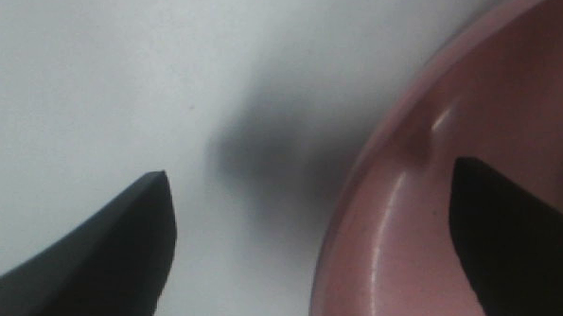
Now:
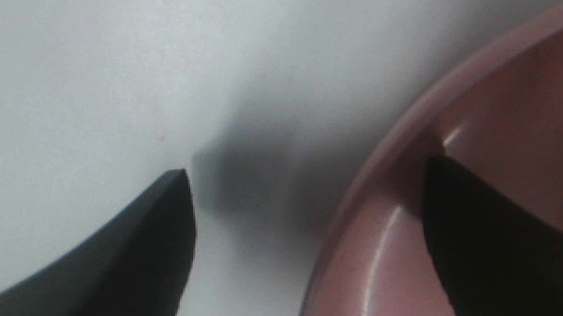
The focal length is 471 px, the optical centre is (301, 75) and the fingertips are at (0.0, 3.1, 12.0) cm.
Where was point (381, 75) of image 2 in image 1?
[392, 47]
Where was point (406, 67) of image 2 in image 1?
[415, 40]
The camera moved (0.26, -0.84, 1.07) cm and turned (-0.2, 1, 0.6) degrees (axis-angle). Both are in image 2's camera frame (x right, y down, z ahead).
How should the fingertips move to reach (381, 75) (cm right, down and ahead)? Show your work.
In image 1: (392, 47)
Lens distortion: small
Corrected for the turn = (392, 47) rotated by (0.2, -1, -0.6) degrees = (383, 45)
Disparity in y = 45 - 75 = -30 px
Pixels from centre = 45 - 75 = -30 px
Depth = (focal length * move down - pixels from centre * move ahead) / disparity = (471 * (-0.84) - (-30) * 1.07) / (-30) = (-395.64 - (-32.1)) / (-30) = -363.54 / (-30) = 12.1 cm
Right of the camera = (x - centre x) * depth / focal length = (381 - 301) * 12.1 / 471 = 2.1 cm
Down from the camera = (y - centre y) * depth / focal length = (75 - 75) * 12.1 / 471 = 0.0 cm
From the fingertips = (right, down, depth) - fingertips = (2.1, 0.0, 12.1) - (0.0, 3.1, 12.0) = (2.1, -3.1, 0.1) cm
Between the fingers? no
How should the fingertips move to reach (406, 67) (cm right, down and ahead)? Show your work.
In image 1: (415, 40)
Lens distortion: small
Corrected for the turn = (415, 40) rotated by (0.2, -1, -0.6) degrees = (406, 37)
Disparity in y = 37 - 67 = -30 px
Pixels from centre = 37 - 75 = -38 px
Depth = (focal length * move down - pixels from centre * move ahead) / disparity = (471 * (-0.84) - (-38) * 1.07) / (-30) = (-395.64 - (-40.66)) / (-30) = -354.98 / (-30) = 11.8 cm
Right of the camera = (x - centre x) * depth / focal length = (406 - 301) * 11.8 / 471 = 2.6 cm
Down from the camera = (y - centre y) * depth / focal length = (67 - 75) * 11.8 / 471 = -0.2 cm
From the fingertips = (right, down, depth) - fingertips = (2.6, -0.2, 11.8) - (0.0, 3.1, 12.0) = (2.6, -3.3, -0.2) cm
Between the fingers? no
